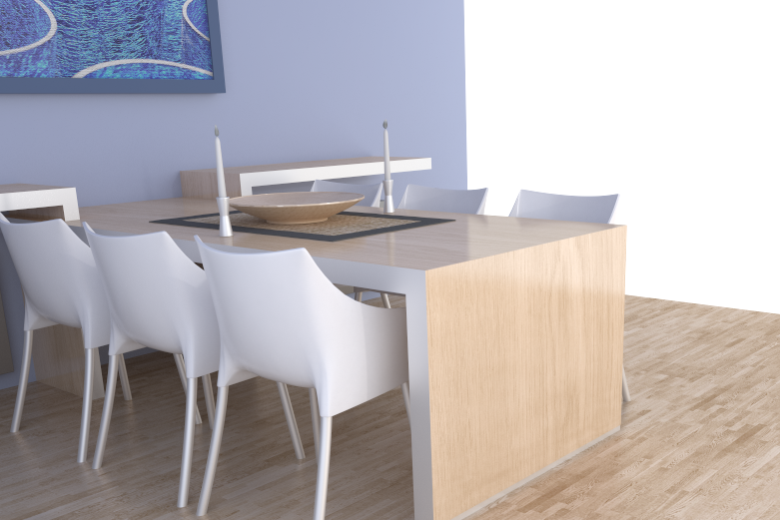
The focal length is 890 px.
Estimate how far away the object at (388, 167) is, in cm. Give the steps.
Opposite edges: (385, 120), (389, 213)
Physical size ≈ 35.7 cm
Size in pixels = sqrt((389 - 385)^2 + (213 - 120)^2) = 93 px
Distance from the camera = focal length * physical size / size in pixels = 890 * 35.7 / 93 = 341.6 cm
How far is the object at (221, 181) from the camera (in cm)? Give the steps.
Opposite edges: (217, 126), (226, 237)
Physical size ≈ 35.3 cm
Size in pixels = sqrt((226 - 217)^2 + (237 - 126)^2) = 111 px
Distance from the camera = focal length * physical size / size in pixels = 890 * 35.3 / 111 = 283.0 cm
